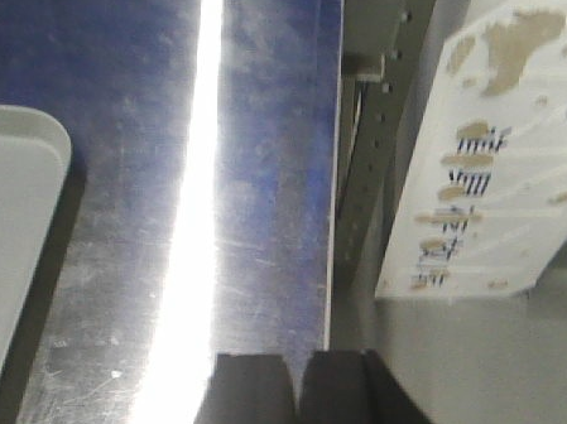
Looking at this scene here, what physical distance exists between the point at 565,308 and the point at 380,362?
1156 millimetres

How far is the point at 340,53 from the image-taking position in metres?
0.393

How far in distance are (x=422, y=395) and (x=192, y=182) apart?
2.764 ft

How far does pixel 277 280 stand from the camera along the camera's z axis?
0.994ft

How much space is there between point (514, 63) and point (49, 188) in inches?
22.19

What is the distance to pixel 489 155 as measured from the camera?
0.832 meters

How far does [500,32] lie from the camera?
0.678 metres

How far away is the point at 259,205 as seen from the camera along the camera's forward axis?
12.86 inches

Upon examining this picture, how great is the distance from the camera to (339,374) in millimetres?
103

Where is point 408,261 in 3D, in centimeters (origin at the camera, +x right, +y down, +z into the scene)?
(20.6, 8.2, 103.8)

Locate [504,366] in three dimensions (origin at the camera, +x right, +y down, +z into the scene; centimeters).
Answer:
(38.0, 26.7, 108.0)

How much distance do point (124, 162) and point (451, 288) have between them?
0.878 metres

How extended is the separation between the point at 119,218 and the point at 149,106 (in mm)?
76

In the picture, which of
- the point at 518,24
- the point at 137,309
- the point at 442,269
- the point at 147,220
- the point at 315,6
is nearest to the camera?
the point at 137,309

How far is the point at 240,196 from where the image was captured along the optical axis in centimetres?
32.9

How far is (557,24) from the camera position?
26.50 inches

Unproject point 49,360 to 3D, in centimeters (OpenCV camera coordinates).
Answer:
(-10.3, 6.5, 28.0)

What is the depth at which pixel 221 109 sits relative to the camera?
1.190ft

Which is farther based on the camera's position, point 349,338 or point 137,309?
point 349,338

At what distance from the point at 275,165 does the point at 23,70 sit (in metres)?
0.161

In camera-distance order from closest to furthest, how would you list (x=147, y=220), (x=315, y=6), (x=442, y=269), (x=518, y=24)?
(x=147, y=220)
(x=315, y=6)
(x=518, y=24)
(x=442, y=269)

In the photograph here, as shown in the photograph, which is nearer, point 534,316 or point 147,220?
point 147,220

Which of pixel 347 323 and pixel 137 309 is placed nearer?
pixel 137 309
